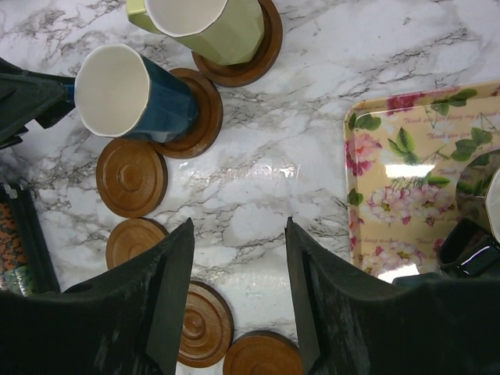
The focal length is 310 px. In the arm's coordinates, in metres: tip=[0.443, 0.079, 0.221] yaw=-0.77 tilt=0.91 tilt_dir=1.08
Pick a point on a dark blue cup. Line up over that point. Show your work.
Dark blue cup: pixel (127, 98)
Where the gripper would land: (307, 205)
Gap right in the image ~ -0.143 m
Gap up in the image ~ 0.103 m
Image right, in the arm's axes = (cos(yaw), sin(yaw)) = (cos(-0.77), sin(-0.77)) = (0.718, -0.696)
Image up, in the arm's axes = (-sin(yaw), cos(yaw)) = (0.696, 0.718)
Move = gap right * image right + gap up * image up = -0.143 * (0.718, -0.696) + 0.103 * (0.696, 0.718) = (-0.031, 0.173) m
Goal = tip + move = (0.443, 0.079) + (-0.031, 0.173) = (0.412, 0.252) m
Length of the move = sqrt((-0.031)**2 + 0.173**2) = 0.176 m
Lined up before the move (within 0.02 m)? 0.176 >= 0.02, so no
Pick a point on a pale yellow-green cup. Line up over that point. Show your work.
Pale yellow-green cup: pixel (223, 30)
Where the gripper would land: (307, 205)
Gap right in the image ~ -0.051 m
Gap up in the image ~ 0.150 m
Image right, in the arm's axes = (cos(yaw), sin(yaw)) = (cos(-0.77), sin(-0.77)) = (0.718, -0.696)
Image up, in the arm's axes = (-sin(yaw), cos(yaw)) = (0.696, 0.718)
Move = gap right * image right + gap up * image up = -0.051 * (0.718, -0.696) + 0.150 * (0.696, 0.718) = (0.068, 0.143) m
Goal = tip + move = (0.443, 0.079) + (0.068, 0.143) = (0.511, 0.222) m
Length of the move = sqrt(0.068**2 + 0.143**2) = 0.158 m
Lined up before the move (within 0.02 m)? 0.158 >= 0.02, so no
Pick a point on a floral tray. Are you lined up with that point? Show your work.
Floral tray: pixel (412, 142)
Where the gripper would land: (307, 205)
Gap right in the image ~ 0.104 m
Gap up in the image ~ 0.063 m
Image right, in the arm's axes = (cos(yaw), sin(yaw)) = (cos(-0.77), sin(-0.77)) = (0.718, -0.696)
Image up, in the arm's axes = (-sin(yaw), cos(yaw)) = (0.696, 0.718)
Move = gap right * image right + gap up * image up = 0.104 * (0.718, -0.696) + 0.063 * (0.696, 0.718) = (0.119, -0.027) m
Goal = tip + move = (0.443, 0.079) + (0.119, -0.027) = (0.562, 0.052) m
Length of the move = sqrt(0.119**2 + (-0.027)**2) = 0.122 m
Lined up (within 0.02 m)? 0.122 >= 0.02, so no
